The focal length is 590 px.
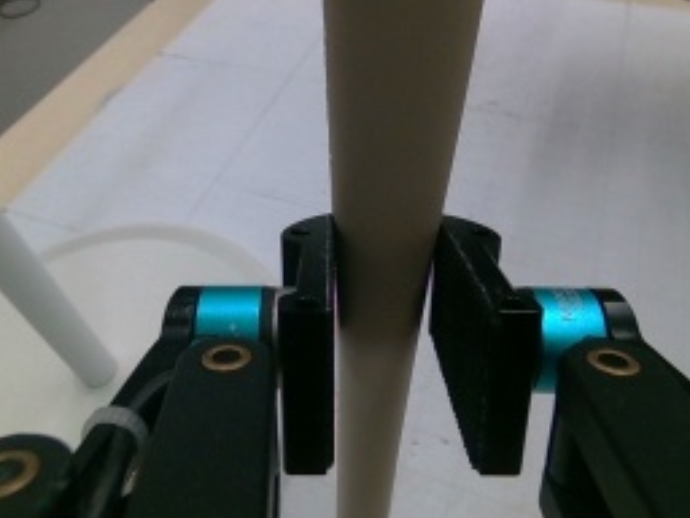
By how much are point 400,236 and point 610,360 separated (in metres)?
0.04

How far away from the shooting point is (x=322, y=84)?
47.3cm

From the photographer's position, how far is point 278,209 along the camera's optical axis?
386 millimetres

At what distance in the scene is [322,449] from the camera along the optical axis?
82 mm

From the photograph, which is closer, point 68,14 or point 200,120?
point 200,120

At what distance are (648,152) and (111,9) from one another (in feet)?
6.16

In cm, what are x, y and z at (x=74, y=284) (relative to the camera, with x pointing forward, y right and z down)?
(34.0, -15.9, 1.5)

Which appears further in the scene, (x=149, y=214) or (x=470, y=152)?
(x=470, y=152)

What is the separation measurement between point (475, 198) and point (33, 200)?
11.96 inches

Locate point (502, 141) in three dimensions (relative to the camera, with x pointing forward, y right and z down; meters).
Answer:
(0.419, 0.113, -0.084)

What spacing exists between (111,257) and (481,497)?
245mm

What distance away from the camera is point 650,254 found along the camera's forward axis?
35.1 centimetres

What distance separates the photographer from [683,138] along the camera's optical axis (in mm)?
415

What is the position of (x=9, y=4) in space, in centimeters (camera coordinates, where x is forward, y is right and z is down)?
(189.4, -112.9, -85.7)

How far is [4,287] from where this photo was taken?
0.23m

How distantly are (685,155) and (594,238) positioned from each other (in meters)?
0.11

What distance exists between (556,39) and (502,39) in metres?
0.04

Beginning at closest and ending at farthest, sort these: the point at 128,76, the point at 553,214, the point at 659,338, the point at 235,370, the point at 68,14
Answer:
1. the point at 235,370
2. the point at 659,338
3. the point at 553,214
4. the point at 128,76
5. the point at 68,14

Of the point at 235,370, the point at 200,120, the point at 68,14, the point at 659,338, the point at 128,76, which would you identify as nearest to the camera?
the point at 235,370

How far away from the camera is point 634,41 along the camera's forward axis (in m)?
0.49

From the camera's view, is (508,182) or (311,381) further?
(508,182)

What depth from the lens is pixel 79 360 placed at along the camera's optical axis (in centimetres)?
27.8

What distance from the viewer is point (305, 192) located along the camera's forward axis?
1.296 feet
